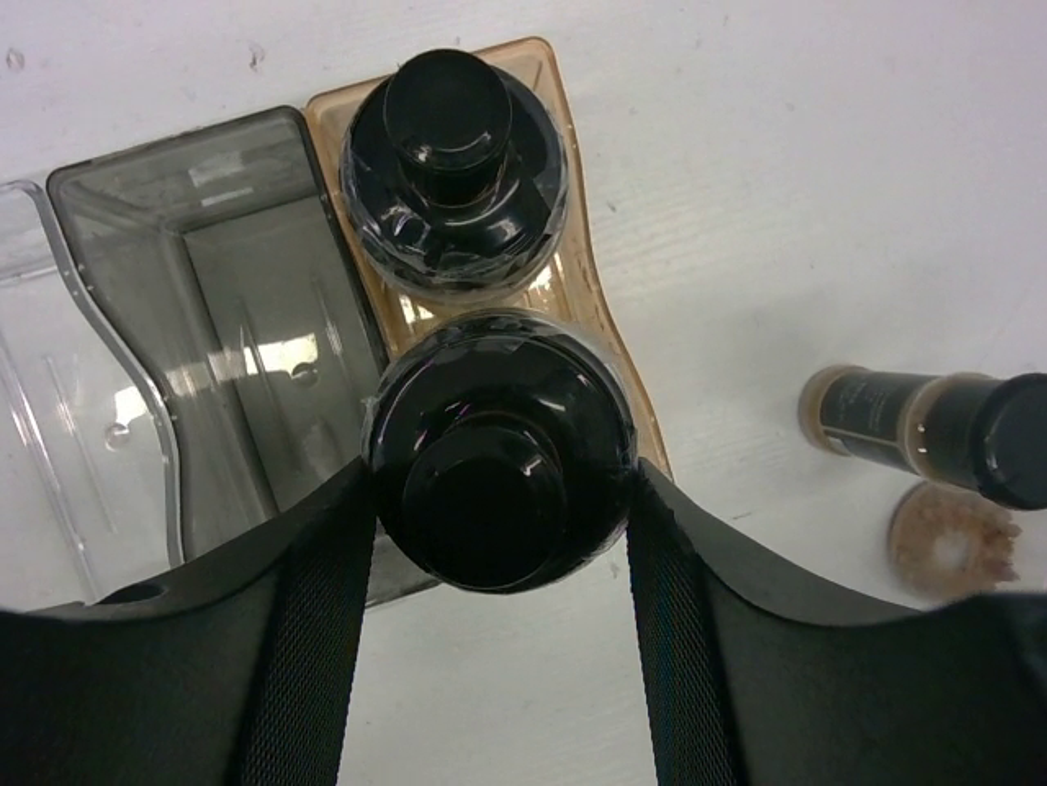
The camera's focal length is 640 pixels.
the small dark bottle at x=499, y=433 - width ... 5.5 cm.
